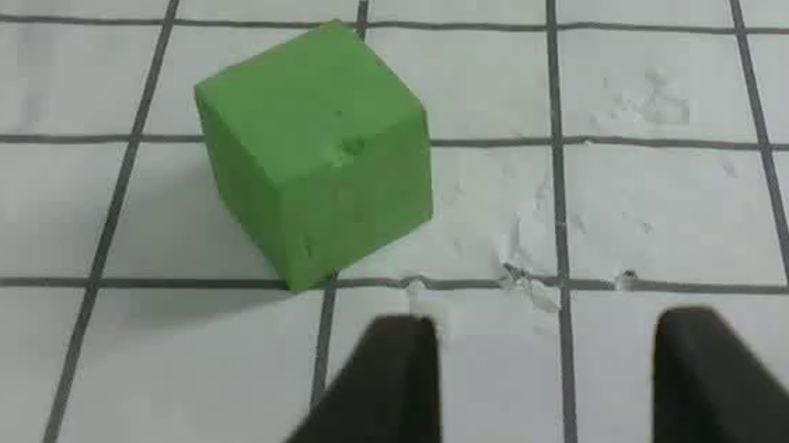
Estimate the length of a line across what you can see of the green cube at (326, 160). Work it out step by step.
Physical size: about 4.8 cm
Edges: (265, 50), (377, 250)
Size in pixels = sqrt((377 - 265)^2 + (250 - 50)^2) = 229 px
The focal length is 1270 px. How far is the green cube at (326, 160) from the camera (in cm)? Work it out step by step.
Depth = focal length * physical size / size in pixels = 1270 * 4.8 / 229 = 26.6 cm
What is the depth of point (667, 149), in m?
0.30
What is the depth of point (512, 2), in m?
0.33
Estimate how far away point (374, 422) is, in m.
0.09
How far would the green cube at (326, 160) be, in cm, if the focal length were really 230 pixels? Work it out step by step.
Depth = focal length * physical size / size in pixels = 230 * 4.8 / 229 = 4.8 cm
